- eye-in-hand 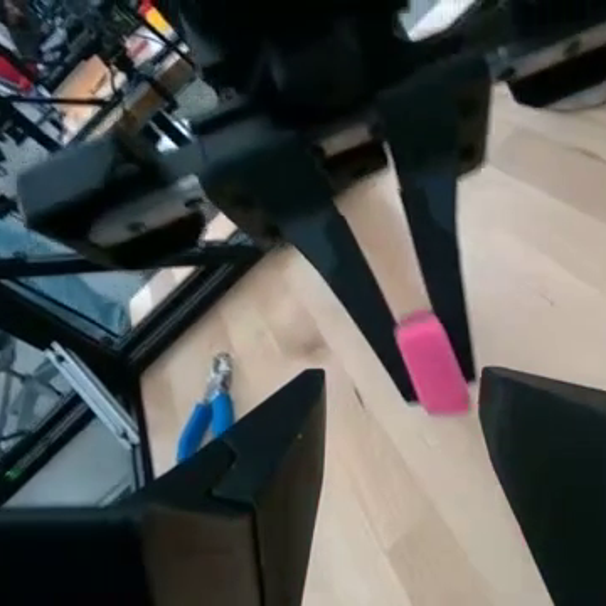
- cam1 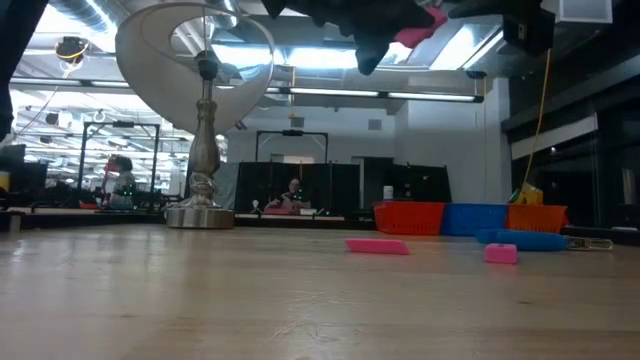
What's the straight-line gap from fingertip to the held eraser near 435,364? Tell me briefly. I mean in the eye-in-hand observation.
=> It's 3.7 centimetres.
